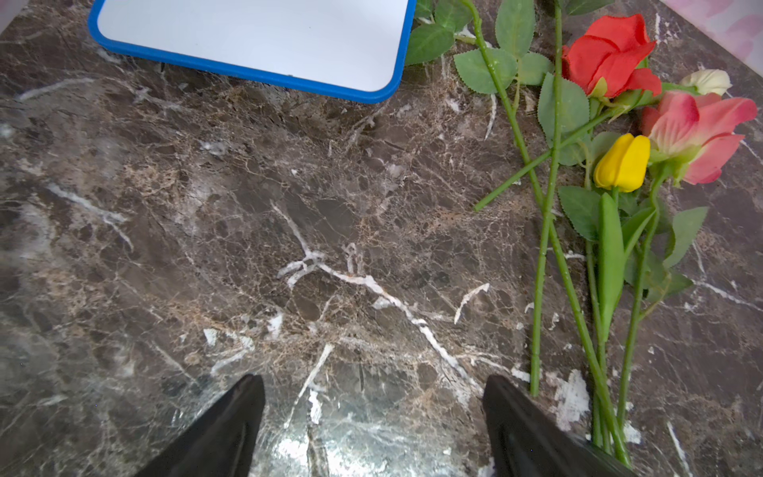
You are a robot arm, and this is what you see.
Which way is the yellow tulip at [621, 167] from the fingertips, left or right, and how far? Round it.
The lateral offset of the yellow tulip at [621, 167] from the gripper fingertips is 8 inches to the right.
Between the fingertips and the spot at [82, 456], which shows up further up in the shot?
The fingertips are further up in the shot.
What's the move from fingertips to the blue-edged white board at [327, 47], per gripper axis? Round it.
From the current fingertip position, the blue-edged white board is reached by moving 1 inch to the left, 4 inches up and 6 inches forward.
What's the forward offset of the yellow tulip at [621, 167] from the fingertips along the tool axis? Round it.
Along where the gripper points, the separation between its tips and the yellow tulip at [621, 167] is 6 inches.
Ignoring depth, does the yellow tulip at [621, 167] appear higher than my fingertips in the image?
Yes.
